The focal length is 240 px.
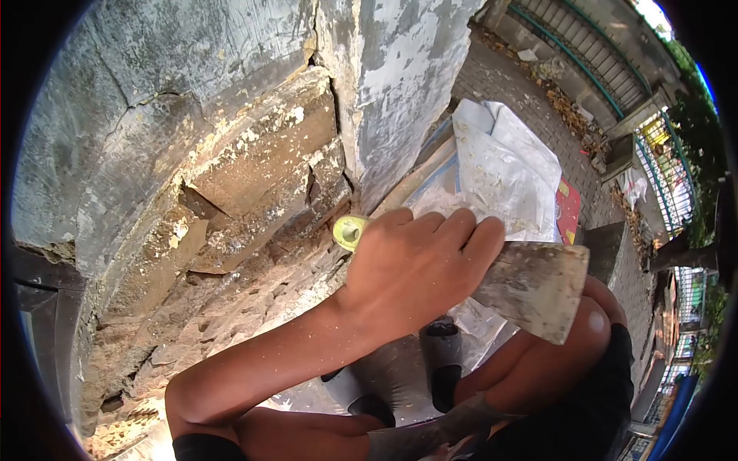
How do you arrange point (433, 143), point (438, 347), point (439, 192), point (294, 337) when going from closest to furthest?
point (294, 337)
point (438, 347)
point (439, 192)
point (433, 143)

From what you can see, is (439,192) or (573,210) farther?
(573,210)

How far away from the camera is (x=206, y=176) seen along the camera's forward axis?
0.154 m

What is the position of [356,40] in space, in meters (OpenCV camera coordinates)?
(-0.012, -0.134, 0.127)

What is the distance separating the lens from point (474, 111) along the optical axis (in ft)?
2.333

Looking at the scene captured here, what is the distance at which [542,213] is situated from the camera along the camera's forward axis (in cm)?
59.7

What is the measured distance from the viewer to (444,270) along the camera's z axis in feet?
0.449

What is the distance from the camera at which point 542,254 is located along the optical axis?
5.39 inches

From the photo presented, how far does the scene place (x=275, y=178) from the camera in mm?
231

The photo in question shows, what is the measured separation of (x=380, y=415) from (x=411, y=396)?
0.105m

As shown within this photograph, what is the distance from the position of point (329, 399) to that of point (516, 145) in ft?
3.202

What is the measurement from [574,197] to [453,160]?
60.1 cm

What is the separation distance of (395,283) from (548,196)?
0.765 m

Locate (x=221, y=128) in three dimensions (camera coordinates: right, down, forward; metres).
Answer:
(-0.126, -0.085, 0.153)

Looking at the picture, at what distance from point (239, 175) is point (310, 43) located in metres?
0.131

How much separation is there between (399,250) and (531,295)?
101mm

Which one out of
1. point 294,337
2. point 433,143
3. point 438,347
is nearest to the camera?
point 294,337

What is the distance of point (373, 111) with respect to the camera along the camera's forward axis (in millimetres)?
228

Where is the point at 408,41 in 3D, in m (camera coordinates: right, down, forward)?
(0.031, -0.166, 0.156)

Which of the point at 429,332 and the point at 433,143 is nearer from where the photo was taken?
the point at 429,332

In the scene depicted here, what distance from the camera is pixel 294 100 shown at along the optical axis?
0.171 m

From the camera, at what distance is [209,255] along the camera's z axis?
0.237 metres

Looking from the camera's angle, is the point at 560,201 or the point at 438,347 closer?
the point at 438,347
